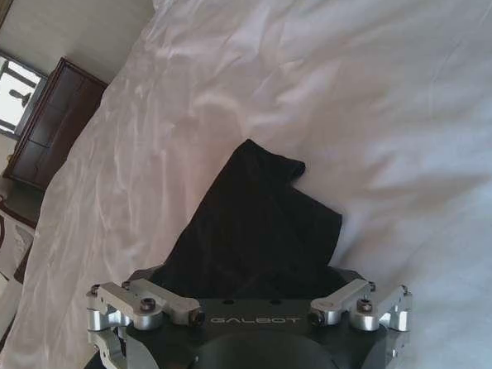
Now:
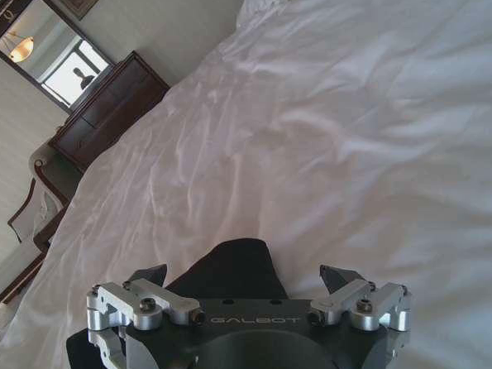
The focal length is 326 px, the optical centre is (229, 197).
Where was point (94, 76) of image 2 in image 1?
[31, 94]
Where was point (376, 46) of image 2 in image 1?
[261, 10]
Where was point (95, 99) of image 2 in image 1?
[38, 118]
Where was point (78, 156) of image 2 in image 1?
[39, 180]
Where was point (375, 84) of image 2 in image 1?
[266, 50]
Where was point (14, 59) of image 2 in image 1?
out of view
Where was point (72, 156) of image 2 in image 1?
[32, 182]
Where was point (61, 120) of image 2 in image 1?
[10, 148]
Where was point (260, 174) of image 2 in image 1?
[182, 166]
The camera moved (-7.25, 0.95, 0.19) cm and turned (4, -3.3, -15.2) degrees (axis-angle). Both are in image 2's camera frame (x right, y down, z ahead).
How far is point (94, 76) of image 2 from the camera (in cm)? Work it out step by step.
Match in image 1: (31, 94)
Lens distortion: small
Corrected for the turn = (31, 94) rotated by (-4, 3.3, 15.2) degrees = (89, 78)
Parallax in x = 89 - 94 = -5 px, too small to triangulate
Depth: about 322.8 cm
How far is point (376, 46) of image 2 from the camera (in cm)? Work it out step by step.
Match in image 1: (261, 10)
Lens distortion: small
Corrected for the turn = (261, 10) rotated by (-4, 3.3, 15.2) degrees = (322, 54)
Parallax in x = 322 - 376 = -54 px
Pixels from centre = 322 - 229 = 93 px
Depth = (focal length * move right - pixels from centre * move ahead) / parallax = (326 * (-7.25) - 93 * 0.19) / (-54) = (-2363.5 - 17.67) / (-54) = -2381.17 / (-54) = 44.1 cm
